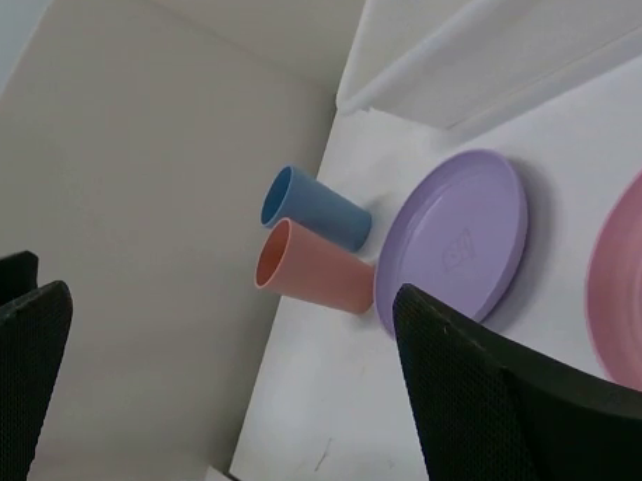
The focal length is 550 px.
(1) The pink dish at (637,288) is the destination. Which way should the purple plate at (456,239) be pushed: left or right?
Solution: Right.
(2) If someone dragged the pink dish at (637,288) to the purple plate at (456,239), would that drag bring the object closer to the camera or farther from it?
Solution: Farther.
